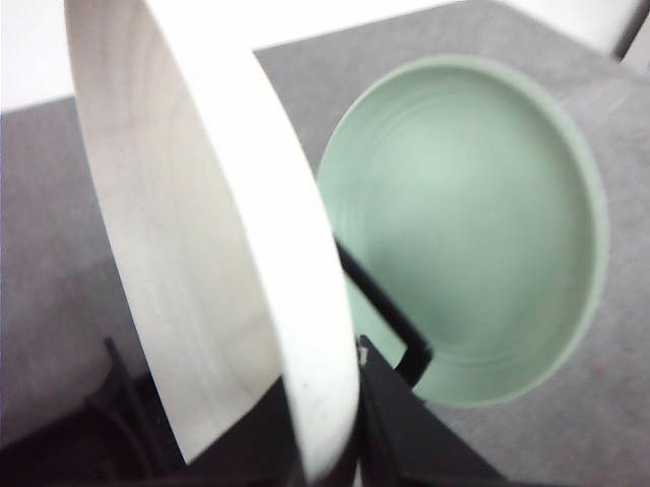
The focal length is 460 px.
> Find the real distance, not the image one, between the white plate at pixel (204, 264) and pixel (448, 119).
approximately 16.8 centimeters
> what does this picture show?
A close-up wrist camera view of a white dish tilted on its edge in front of a pale green round dish, with black parts below and a grey surface behind.
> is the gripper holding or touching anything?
It looks to be holding the white dish, which is tilted up right by the black parts.
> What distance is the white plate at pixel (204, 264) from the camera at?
approximately 18.9 centimeters
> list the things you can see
A white plate or shallow dish, a pale green round dish, black gripper-like parts and a grey surface.
